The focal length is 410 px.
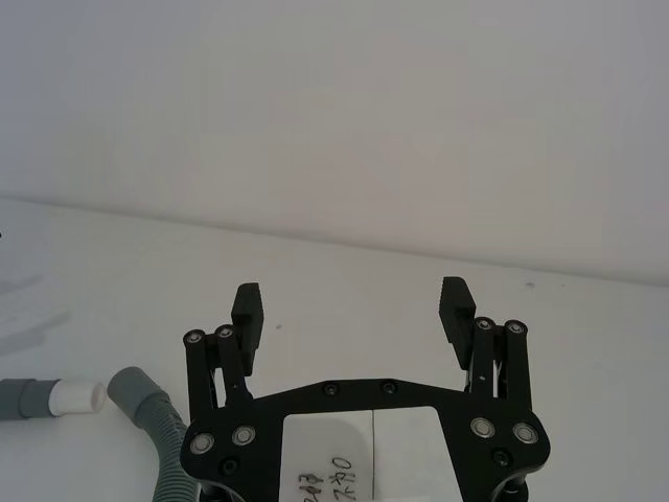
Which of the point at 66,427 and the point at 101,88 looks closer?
the point at 66,427

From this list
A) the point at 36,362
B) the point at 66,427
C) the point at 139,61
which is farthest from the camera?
the point at 139,61

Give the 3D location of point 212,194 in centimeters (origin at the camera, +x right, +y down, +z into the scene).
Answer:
(-14.4, -6.6, 47.6)

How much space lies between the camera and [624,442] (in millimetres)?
279

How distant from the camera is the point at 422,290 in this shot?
403mm

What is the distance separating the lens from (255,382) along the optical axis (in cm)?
30.8

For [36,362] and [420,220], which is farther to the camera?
[420,220]

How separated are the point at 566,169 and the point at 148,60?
1.342 feet

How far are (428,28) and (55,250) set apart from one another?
0.426 m

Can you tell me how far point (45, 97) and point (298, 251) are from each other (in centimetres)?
32.4

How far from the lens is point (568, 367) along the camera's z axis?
33.0 centimetres

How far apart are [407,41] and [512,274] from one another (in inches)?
9.91

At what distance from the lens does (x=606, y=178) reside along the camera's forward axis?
1.190ft

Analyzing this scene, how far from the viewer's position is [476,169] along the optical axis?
1.247 ft

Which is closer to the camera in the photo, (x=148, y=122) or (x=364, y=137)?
(x=364, y=137)

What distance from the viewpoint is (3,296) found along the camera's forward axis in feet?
1.209

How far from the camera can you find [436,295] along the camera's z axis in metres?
0.398

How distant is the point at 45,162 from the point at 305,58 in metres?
0.360

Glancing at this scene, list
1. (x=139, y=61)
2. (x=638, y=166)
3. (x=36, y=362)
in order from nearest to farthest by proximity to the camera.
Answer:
(x=36, y=362) < (x=638, y=166) < (x=139, y=61)

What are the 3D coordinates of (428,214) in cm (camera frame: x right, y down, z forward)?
(9.3, -3.7, 41.8)

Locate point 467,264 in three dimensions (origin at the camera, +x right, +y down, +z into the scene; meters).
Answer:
(0.141, 0.014, 0.441)

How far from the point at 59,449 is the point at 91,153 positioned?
344 millimetres

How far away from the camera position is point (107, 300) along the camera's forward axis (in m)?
0.371
